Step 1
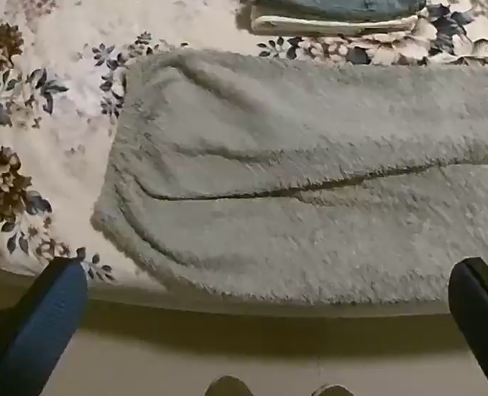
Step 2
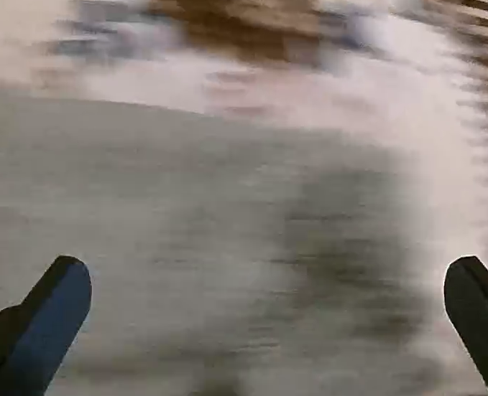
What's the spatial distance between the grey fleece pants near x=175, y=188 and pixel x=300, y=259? 4.7 inches
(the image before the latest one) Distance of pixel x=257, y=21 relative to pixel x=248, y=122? 9.0 inches
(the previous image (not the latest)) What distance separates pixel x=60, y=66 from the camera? 34.4 inches
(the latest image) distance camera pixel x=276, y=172 15.2 inches
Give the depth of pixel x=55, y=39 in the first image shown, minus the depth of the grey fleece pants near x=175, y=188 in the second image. 21.0 inches
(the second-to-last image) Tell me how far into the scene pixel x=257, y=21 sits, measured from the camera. 34.0 inches
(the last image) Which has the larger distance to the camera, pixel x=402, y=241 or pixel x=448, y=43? pixel x=448, y=43
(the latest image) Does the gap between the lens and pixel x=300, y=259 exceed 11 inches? yes
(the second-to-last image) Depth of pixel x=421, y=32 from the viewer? 33.7 inches
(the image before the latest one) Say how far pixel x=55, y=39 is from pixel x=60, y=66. 3.1 inches
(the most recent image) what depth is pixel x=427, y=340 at 15.9 inches
